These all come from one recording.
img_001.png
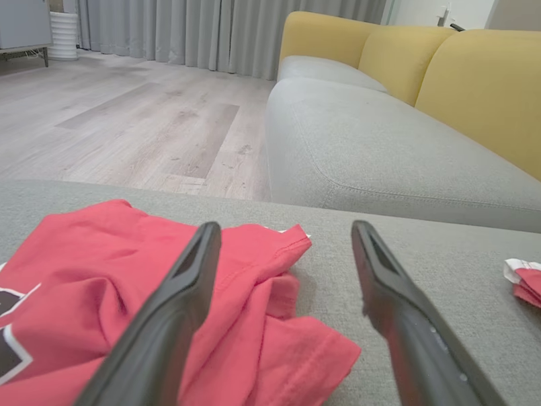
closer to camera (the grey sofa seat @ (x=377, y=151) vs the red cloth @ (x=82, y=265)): the red cloth
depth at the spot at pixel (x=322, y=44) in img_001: 259 cm
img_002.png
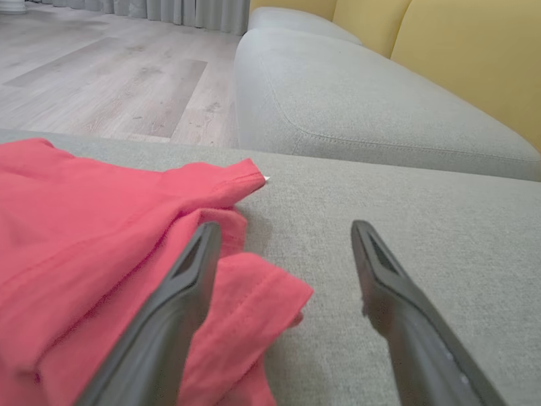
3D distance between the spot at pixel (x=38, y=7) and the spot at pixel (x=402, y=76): 328 cm
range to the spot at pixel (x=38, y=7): 279 cm
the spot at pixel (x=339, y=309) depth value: 17 cm
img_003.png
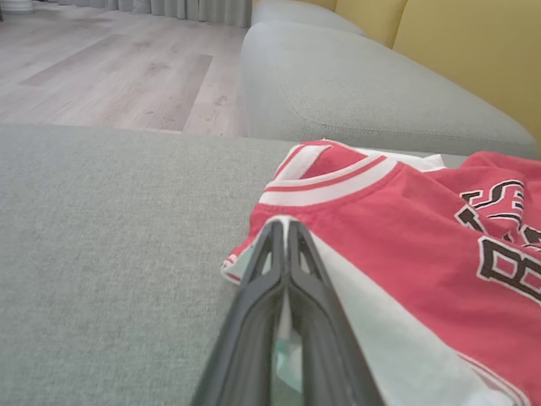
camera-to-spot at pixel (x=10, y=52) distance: 169 cm
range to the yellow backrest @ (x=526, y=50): 76 cm
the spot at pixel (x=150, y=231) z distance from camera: 22 cm
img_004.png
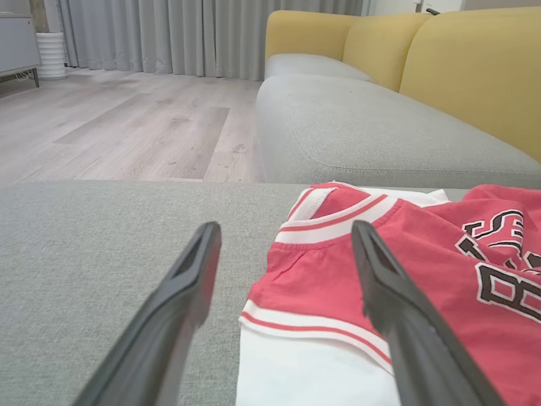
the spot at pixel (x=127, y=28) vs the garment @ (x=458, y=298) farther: the spot at pixel (x=127, y=28)
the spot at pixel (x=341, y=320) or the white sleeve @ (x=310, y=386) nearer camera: the white sleeve @ (x=310, y=386)
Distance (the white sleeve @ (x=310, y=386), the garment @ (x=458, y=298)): 11 cm
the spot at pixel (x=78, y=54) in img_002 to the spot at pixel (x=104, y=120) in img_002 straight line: 94 cm
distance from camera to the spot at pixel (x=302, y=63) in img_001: 208 cm
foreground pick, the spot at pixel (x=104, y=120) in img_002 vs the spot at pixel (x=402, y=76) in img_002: the spot at pixel (x=402, y=76) in img_002
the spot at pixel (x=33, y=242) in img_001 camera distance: 22 cm
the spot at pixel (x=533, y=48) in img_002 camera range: 72 cm
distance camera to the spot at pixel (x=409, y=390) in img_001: 7 cm
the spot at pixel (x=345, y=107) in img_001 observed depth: 94 cm
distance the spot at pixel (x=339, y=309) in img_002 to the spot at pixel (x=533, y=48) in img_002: 90 cm
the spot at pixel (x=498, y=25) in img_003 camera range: 86 cm
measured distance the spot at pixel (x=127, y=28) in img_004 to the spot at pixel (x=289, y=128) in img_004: 327 cm
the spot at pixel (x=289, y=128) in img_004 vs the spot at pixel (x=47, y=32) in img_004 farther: the spot at pixel (x=47, y=32) in img_004
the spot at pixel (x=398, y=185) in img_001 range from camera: 57 cm
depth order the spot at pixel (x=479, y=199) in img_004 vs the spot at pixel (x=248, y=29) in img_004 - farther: the spot at pixel (x=248, y=29) in img_004
